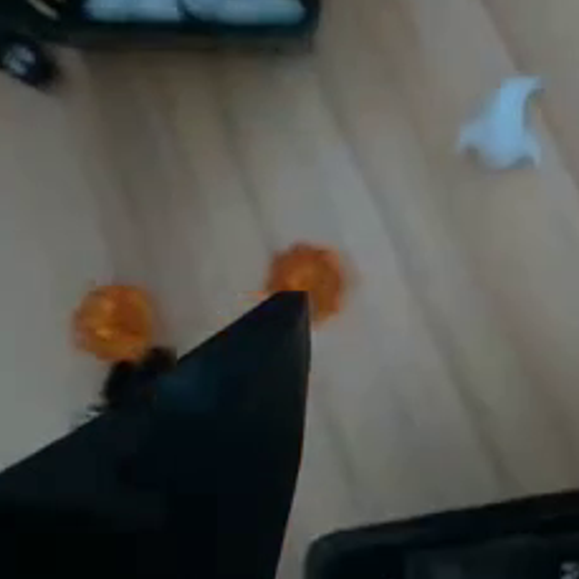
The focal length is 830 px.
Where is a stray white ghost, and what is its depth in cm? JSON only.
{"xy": [494, 137], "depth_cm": 25.0}
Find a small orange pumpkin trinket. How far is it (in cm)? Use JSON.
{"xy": [112, 322], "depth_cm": 25.0}
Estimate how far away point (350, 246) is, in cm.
24.9
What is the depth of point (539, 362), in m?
0.235
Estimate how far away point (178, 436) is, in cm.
6.7
